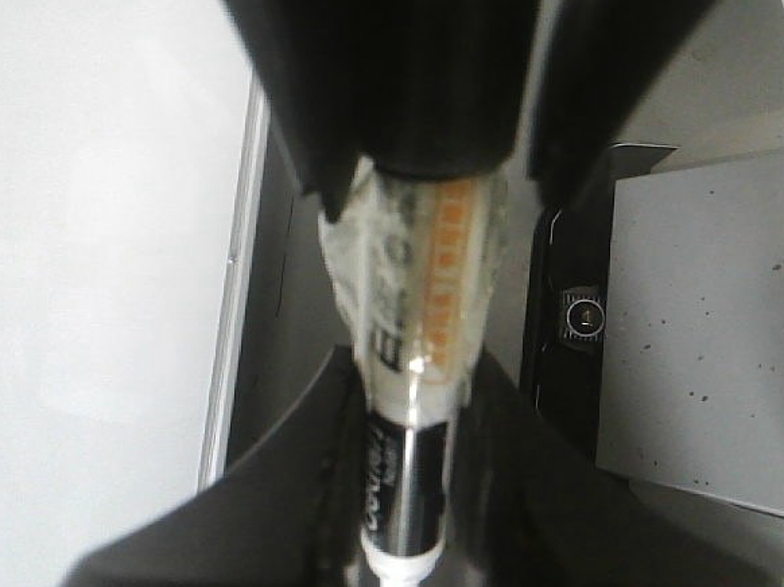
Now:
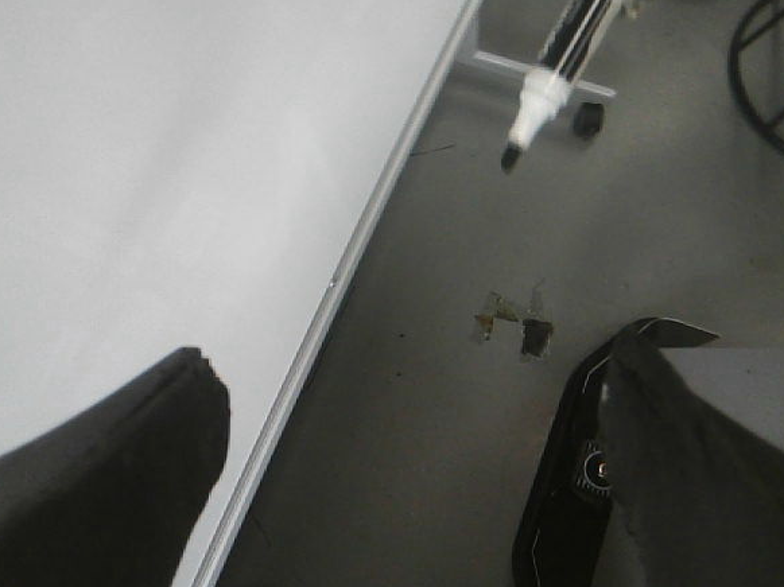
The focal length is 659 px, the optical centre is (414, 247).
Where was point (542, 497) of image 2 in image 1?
[534, 354]
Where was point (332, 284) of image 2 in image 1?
[231, 261]
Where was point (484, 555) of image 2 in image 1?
hidden
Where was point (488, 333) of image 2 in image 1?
hidden
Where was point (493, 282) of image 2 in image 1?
hidden
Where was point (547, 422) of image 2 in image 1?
[523, 278]
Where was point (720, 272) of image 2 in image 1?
[663, 76]
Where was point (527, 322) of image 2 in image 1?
hidden
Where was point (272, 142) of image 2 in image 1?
[89, 125]
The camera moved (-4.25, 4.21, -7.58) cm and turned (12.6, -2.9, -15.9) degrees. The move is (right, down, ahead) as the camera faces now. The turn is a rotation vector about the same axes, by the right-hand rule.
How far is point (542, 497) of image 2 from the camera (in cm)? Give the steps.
Match in image 1: (534, 354)
Lens distortion: small
With the camera's turn undone = (534, 354) rotated by (-12.6, 2.9, 15.9) degrees = (520, 548)
Parallax in y = 548 - 497 = 51 px
Pixels from centre = 548 - 247 = 301 px
Depth = (focal length * move down - pixels from centre * move ahead) / parallax = (659 * 4.21 - 301 * (-7.58)) / 51 = (2774.39 - (-2281.58)) / 51 = 5055.97 / 51 = 99.1 cm
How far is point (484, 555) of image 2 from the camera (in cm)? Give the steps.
Match in image 1: hidden, so can't triangulate
Depth ≈ 101.1 cm
